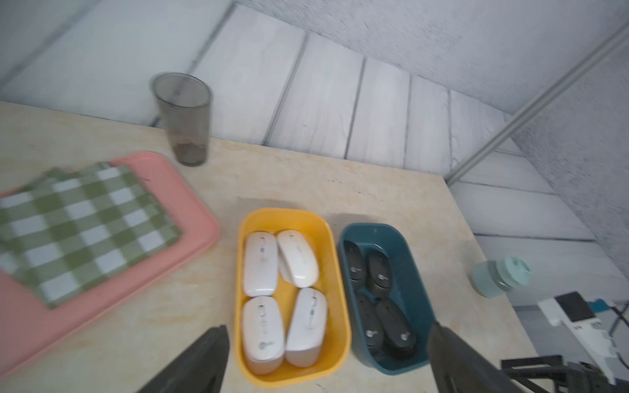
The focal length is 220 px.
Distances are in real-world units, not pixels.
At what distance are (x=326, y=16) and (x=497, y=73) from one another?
0.578 m

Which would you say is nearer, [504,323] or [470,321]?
[470,321]

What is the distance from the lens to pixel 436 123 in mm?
665

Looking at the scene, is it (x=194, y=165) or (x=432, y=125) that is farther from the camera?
(x=432, y=125)

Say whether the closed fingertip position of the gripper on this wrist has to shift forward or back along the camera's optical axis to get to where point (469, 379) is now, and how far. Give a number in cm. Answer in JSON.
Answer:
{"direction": "back", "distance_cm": 2.9}

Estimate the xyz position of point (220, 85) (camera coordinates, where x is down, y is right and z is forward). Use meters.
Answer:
(-0.229, -0.204, 0.447)

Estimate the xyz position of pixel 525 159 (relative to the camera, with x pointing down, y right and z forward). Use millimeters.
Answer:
(-136, 626, 672)

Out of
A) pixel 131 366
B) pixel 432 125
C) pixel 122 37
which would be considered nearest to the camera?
pixel 131 366

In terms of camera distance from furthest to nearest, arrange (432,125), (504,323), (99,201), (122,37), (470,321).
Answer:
(432,125) → (504,323) → (470,321) → (122,37) → (99,201)

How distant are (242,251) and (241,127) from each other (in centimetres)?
27.9

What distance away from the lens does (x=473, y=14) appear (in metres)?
0.555

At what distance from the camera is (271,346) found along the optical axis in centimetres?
31.0

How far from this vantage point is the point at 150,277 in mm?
319

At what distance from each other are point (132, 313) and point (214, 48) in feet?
1.431

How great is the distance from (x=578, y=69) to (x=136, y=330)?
940mm

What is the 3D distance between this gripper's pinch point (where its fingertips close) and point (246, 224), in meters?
0.295

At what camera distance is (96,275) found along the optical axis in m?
0.280

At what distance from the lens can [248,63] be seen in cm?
44.4

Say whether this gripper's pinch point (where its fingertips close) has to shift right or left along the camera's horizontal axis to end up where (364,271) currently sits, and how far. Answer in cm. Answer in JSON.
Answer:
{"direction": "right", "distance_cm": 8.5}

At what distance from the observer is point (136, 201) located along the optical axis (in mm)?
344

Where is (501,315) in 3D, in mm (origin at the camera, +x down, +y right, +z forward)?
(261, 463, 563)

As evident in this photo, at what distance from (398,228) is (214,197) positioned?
44.2 cm

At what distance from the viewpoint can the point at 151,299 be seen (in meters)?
0.308

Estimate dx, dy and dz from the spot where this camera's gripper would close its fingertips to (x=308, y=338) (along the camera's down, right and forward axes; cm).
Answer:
(14.0, -2.0, 24.3)

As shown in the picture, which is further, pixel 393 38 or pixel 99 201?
pixel 393 38

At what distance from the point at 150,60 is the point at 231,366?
1.627 ft

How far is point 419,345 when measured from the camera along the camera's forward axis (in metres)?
0.395
